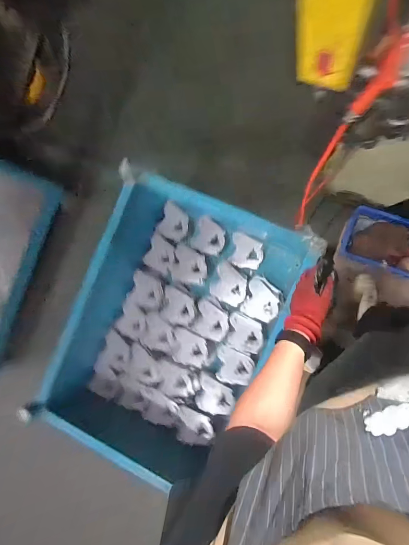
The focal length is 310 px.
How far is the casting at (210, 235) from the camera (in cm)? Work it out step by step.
Opposite edges: (212, 219), (201, 253)
Actual size ≈ 14.6 cm
Size in pixels = √((212 - 201)² + (253 - 219)²) = 36 px
Depth = focal length × actual size / size in pixels = 310 × 14.6 / 36 = 125.7 cm
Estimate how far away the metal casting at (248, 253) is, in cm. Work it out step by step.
Opposite edges: (242, 232), (242, 268)
Actual size ≈ 15.2 cm
Size in pixels = 268 - 232 = 36 px
Depth = focal length × actual size / size in pixels = 310 × 15.2 / 36 = 130.9 cm
